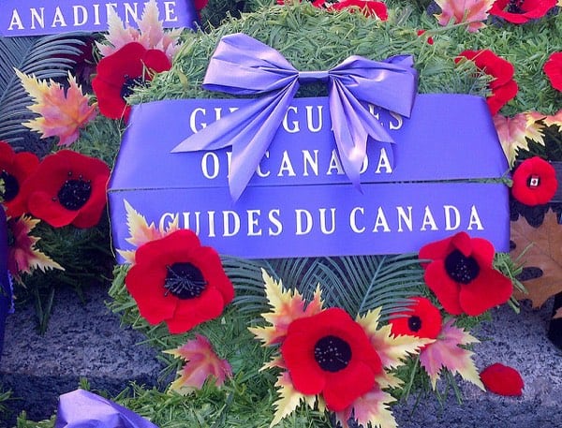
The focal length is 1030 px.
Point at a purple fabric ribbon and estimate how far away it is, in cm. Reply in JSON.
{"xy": [281, 89], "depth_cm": 96.9}
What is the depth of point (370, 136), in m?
0.965
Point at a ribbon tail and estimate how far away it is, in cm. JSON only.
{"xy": [257, 138], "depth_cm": 95.0}
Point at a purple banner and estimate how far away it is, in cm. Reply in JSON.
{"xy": [317, 181], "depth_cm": 95.9}
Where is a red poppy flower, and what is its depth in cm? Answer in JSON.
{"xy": [178, 282], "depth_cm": 92.5}
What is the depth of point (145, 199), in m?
0.954
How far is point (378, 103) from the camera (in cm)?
96.8
